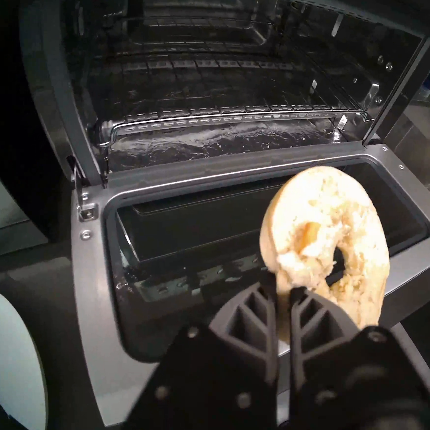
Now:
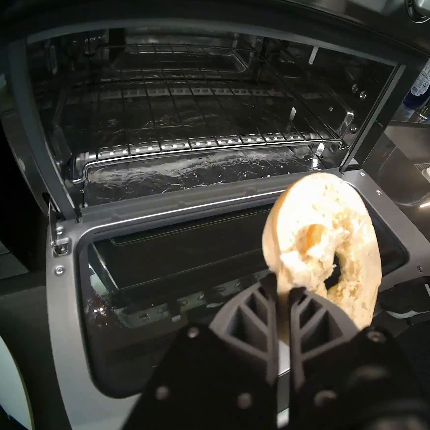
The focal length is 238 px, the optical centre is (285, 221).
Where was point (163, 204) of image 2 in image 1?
[191, 171]
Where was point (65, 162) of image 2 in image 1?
[91, 125]
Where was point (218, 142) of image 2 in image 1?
[241, 112]
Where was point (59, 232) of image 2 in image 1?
[85, 198]
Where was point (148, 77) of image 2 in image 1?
[167, 50]
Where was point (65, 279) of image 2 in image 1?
[92, 243]
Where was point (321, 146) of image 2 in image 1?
[343, 119]
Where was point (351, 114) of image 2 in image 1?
[376, 86]
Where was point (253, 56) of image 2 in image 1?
[272, 29]
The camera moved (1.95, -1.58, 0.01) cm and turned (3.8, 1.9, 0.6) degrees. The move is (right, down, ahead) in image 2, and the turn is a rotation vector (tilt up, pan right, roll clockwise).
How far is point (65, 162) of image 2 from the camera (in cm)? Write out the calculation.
Same point in image 1: (91, 125)
Lens distortion: too large to triangulate
Depth by eye ≈ 16.2 cm
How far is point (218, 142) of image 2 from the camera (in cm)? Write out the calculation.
Same point in image 1: (241, 112)
Lens distortion: small
With the camera's turn undone = (241, 112) rotated by (-3.8, -1.9, -0.6) degrees = (233, 130)
Parallax in x = 233 - 218 = 15 px
Pixels from centre = 233 - 285 = -52 px
Depth = (focal length · move right - pixels from centre · move ahead) / parallax = (238 · 1.95 - (-52) · 0.01) / 15 = (464.1 - (-0.52)) / 15 = 464.62 / 15 = 31.0 cm
